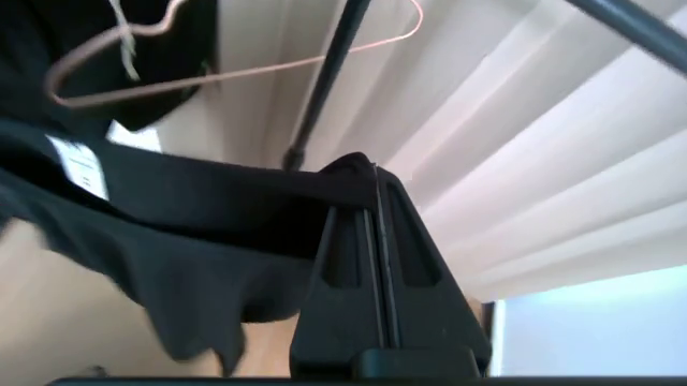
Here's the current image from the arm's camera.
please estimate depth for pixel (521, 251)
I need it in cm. About 104.8 centimeters.
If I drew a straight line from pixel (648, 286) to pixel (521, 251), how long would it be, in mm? 316 millimeters
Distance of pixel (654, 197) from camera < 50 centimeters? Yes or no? no
